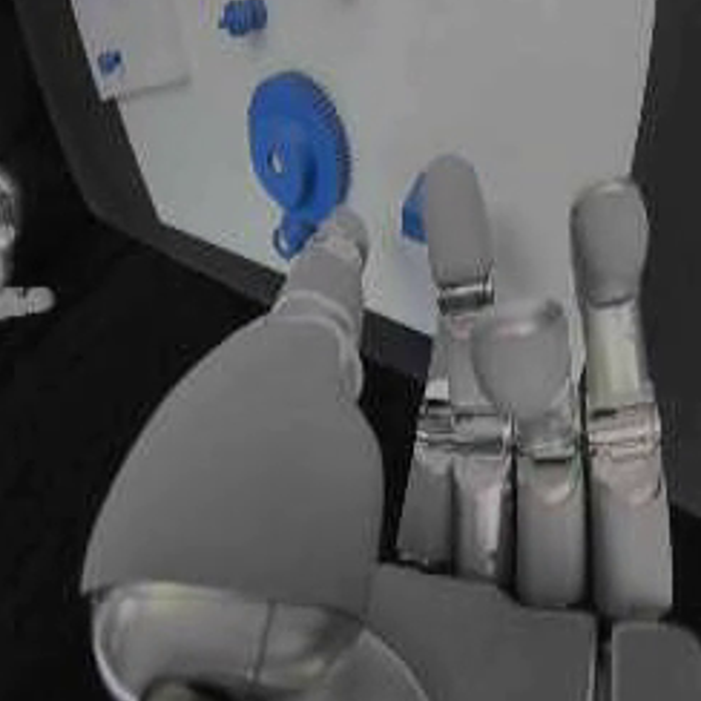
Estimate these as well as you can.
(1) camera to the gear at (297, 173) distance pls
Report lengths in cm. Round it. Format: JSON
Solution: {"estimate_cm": 18}
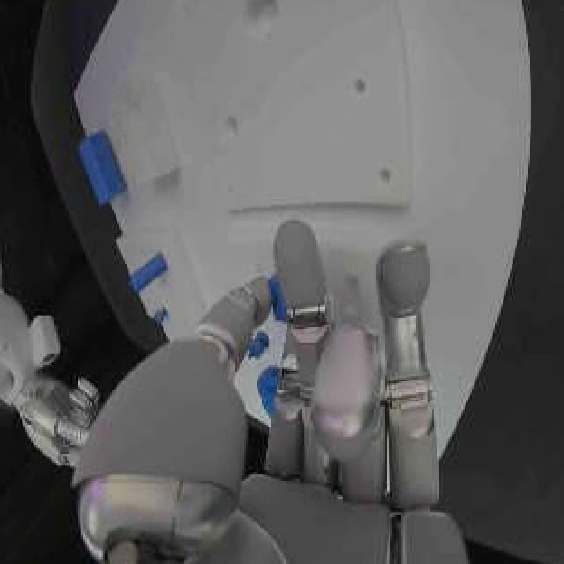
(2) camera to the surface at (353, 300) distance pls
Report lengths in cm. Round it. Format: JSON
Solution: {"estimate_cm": 13}
